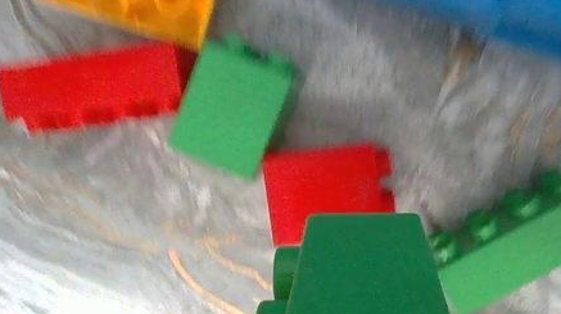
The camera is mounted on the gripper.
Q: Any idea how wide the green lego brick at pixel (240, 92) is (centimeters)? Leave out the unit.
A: 3.3
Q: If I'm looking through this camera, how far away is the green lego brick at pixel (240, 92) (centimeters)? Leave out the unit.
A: 16.6
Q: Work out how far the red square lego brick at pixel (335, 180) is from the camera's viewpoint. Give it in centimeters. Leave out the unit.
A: 16.8
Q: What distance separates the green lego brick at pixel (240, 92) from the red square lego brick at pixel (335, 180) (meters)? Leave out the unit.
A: 0.043
